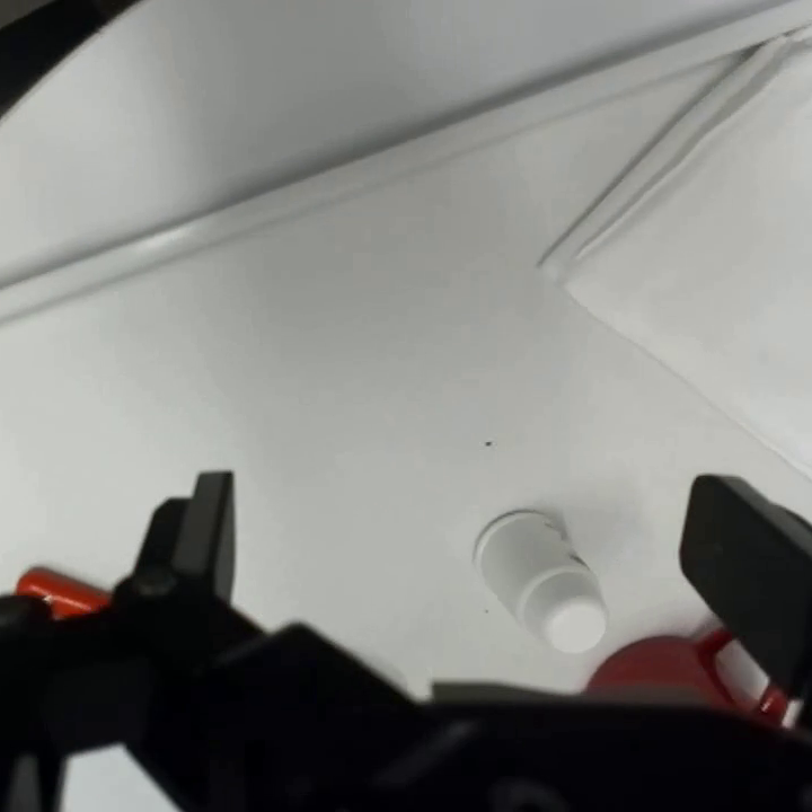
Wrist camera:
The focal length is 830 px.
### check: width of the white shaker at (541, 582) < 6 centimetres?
Yes

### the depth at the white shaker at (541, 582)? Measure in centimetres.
Close to 36.1 centimetres.

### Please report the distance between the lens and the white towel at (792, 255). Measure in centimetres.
It's 38.3 centimetres away.

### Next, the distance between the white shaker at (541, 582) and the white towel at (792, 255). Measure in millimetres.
Approximately 192 millimetres.

